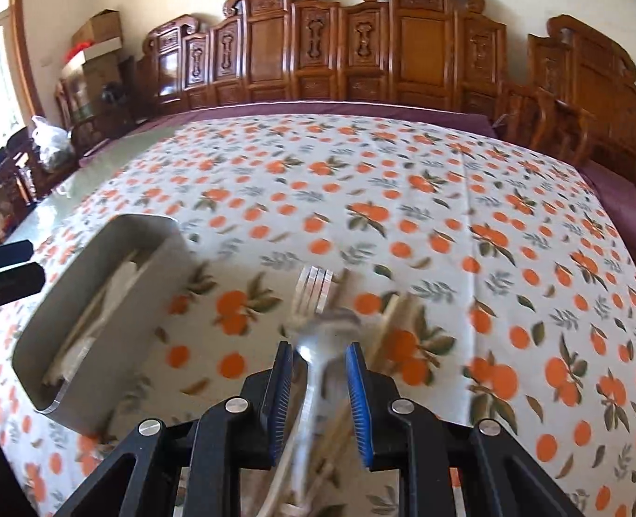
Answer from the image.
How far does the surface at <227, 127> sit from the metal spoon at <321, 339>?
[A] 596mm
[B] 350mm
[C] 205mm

[A] 596mm

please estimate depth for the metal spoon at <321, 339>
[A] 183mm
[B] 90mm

[A] 183mm

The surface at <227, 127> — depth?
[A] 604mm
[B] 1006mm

[A] 604mm

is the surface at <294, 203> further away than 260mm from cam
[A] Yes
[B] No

[A] Yes

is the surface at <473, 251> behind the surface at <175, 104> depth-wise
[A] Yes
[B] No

[B] No

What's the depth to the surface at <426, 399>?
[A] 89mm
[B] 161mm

[B] 161mm

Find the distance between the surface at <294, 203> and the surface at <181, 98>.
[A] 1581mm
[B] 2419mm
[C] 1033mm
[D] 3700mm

[A] 1581mm

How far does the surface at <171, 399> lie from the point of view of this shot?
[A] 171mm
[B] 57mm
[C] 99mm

[A] 171mm

